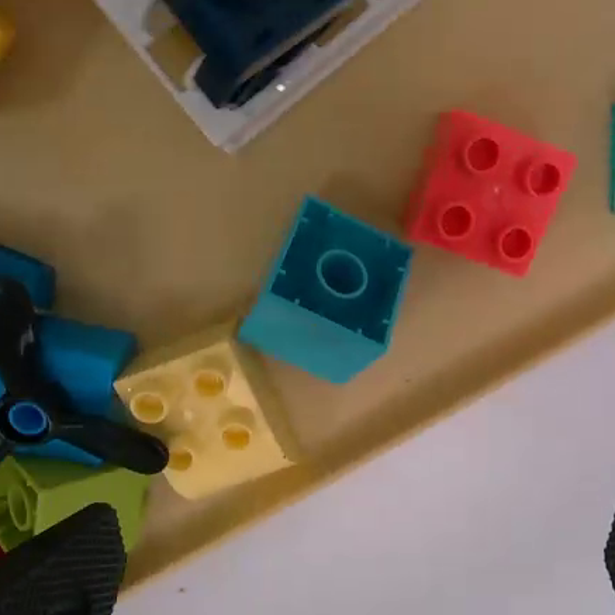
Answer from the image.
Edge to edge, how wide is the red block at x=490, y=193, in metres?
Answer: About 0.034 metres across.
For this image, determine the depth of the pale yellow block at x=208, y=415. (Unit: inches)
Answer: Depth: 5.7 inches.
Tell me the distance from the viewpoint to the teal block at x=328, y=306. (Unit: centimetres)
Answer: About 13.4 centimetres from the camera.
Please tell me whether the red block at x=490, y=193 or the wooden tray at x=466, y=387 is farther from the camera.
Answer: The wooden tray, by depth.
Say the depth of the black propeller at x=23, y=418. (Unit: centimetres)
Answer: I'd say 13.2 centimetres.
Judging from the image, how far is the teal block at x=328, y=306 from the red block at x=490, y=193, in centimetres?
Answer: Just about 4.8 centimetres.
